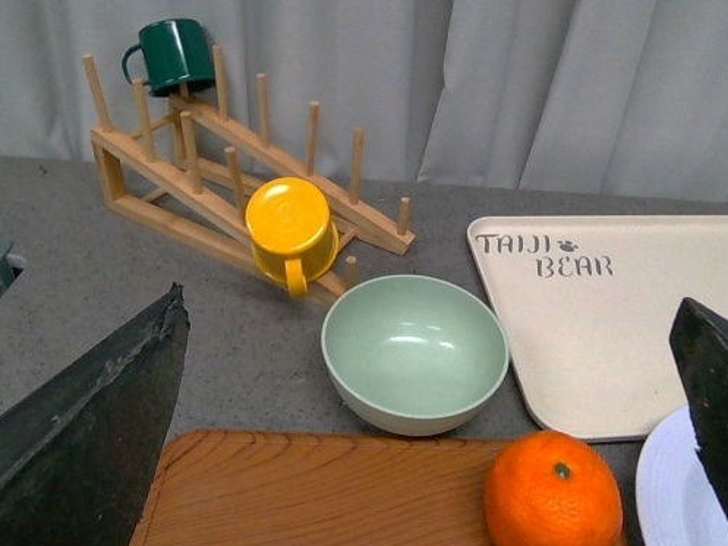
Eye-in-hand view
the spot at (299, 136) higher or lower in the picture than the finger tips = higher
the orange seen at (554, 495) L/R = right
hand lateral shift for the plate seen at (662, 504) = 17.0 cm to the right
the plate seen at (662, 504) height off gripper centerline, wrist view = 27.2 cm down
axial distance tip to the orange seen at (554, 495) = 11.1 cm
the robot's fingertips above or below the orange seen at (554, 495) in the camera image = above
